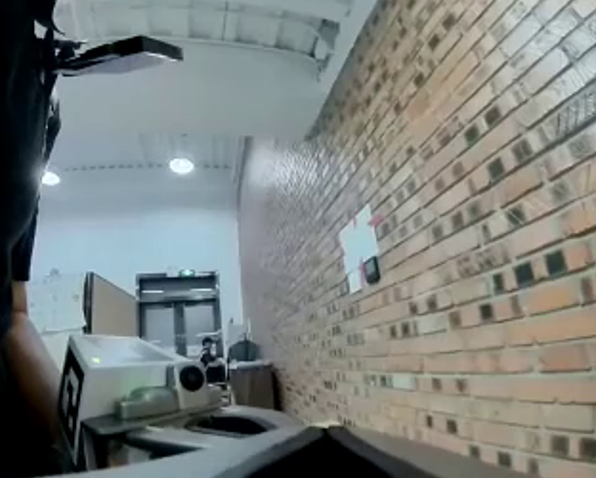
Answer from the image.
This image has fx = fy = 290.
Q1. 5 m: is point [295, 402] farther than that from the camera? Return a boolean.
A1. false

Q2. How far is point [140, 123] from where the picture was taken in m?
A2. about 1.59 m

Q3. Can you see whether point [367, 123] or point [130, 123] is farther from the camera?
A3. point [130, 123]

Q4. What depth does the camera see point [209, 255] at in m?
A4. about 5.69 m

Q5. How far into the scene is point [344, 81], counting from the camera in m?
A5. about 1.34 m

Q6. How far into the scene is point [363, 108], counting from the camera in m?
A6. about 1.17 m

